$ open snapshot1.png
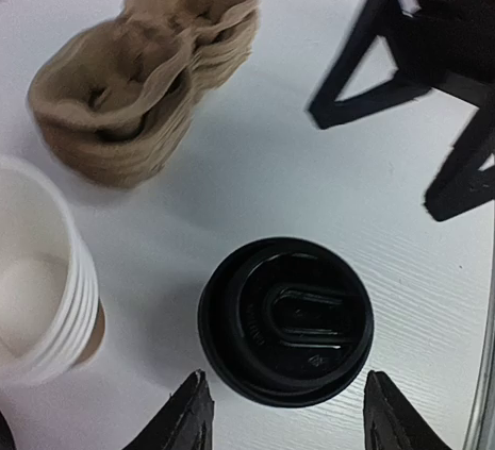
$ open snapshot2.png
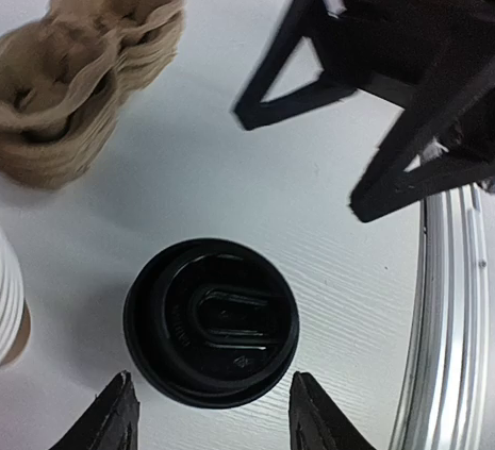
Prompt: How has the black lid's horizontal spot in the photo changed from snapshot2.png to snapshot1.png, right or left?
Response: Right.

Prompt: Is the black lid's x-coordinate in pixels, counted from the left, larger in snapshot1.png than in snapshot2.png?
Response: Yes.

